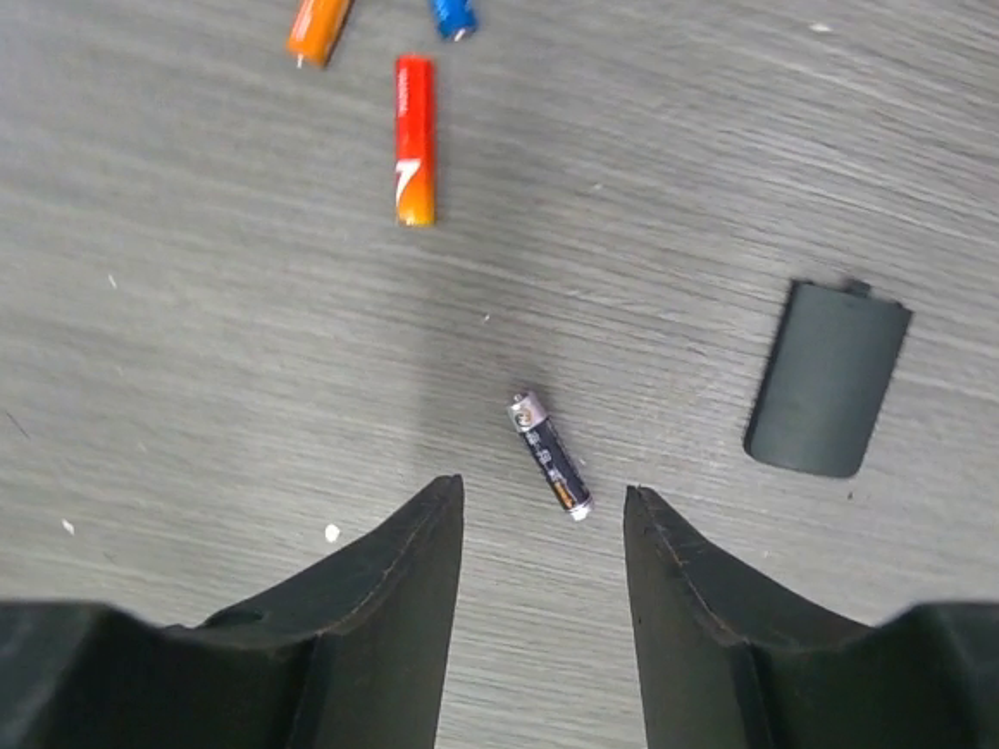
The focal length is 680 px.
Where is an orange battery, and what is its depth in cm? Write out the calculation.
Location: (415, 159)
Edges: (415, 55), (415, 226)
Size in pixels = 226 − 55 = 171 px
Physical size ≈ 4.3 cm
Distance = focal length × physical size / size in pixels = 680 × 4.3 / 171 = 17.1 cm
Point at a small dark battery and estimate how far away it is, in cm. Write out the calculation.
Location: (529, 417)
Edges: (517, 397), (586, 516)
Size in pixels = √((586 − 517)² + (516 − 397)²) = 138 px
Physical size ≈ 4.3 cm
Distance = focal length × physical size / size in pixels = 680 × 4.3 / 138 = 21.2 cm
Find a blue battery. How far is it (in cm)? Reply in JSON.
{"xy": [453, 30], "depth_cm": 17.2}
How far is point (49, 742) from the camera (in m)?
0.03
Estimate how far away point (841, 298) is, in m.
0.20
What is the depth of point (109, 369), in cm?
19.6
